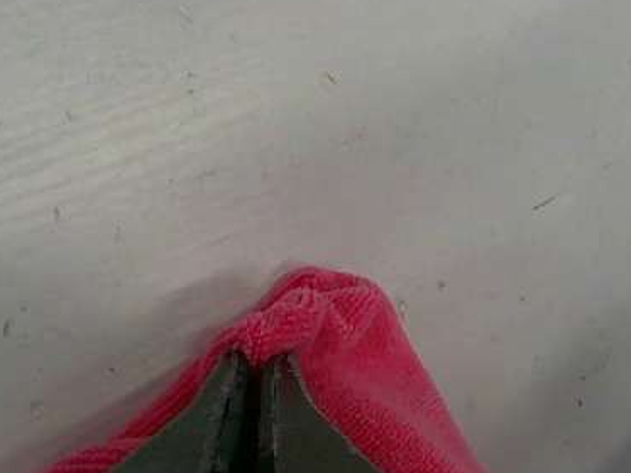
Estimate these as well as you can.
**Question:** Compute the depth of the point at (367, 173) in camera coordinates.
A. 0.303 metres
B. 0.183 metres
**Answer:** B

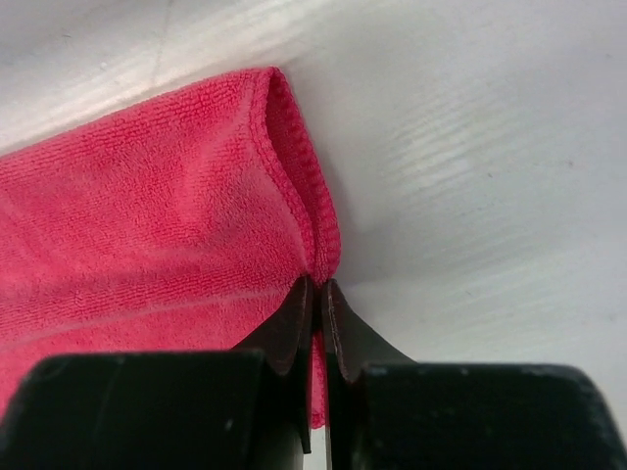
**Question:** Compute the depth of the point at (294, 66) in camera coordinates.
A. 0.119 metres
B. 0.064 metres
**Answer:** A

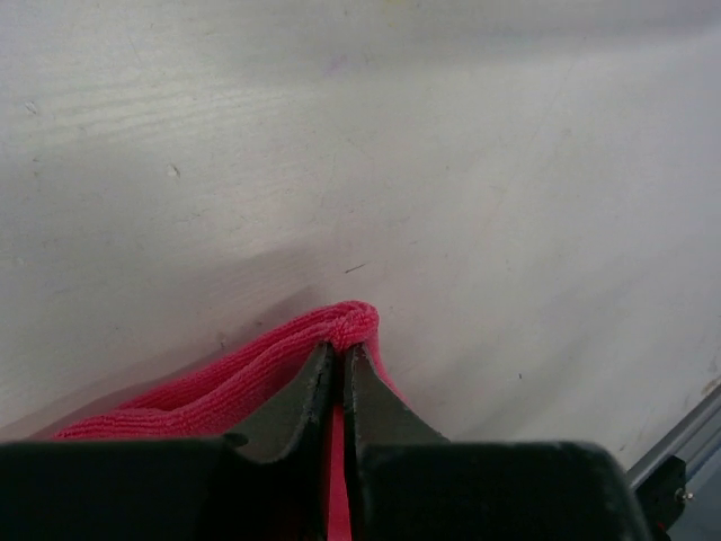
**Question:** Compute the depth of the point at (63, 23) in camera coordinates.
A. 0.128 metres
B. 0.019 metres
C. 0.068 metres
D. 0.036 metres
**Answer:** A

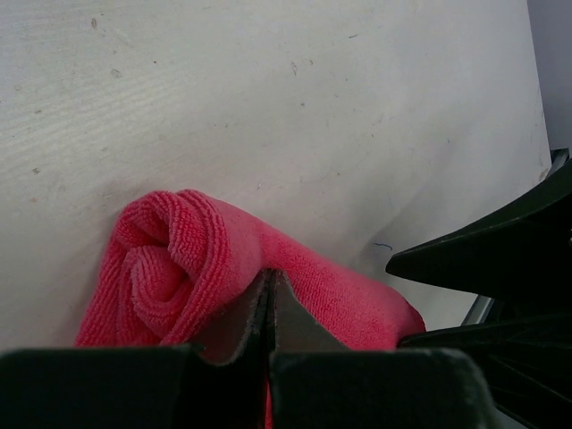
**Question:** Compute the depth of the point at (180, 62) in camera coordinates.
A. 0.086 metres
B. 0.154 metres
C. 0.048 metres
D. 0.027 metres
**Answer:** B

